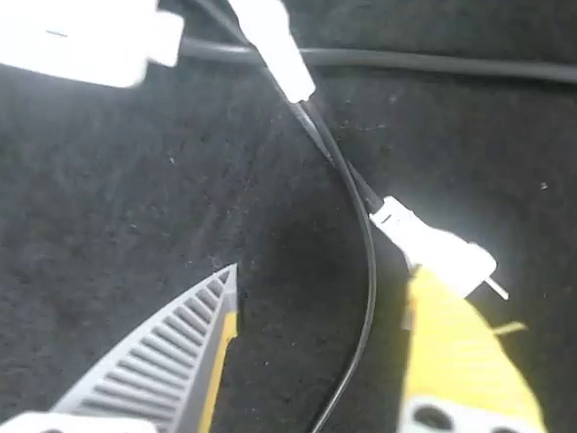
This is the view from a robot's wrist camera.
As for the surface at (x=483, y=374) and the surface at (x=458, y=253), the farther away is the surface at (x=458, y=253).
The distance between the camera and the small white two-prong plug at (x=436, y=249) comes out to 14.0 cm.
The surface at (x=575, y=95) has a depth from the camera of 12.9 cm.
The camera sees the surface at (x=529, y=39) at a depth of 12.3 cm.
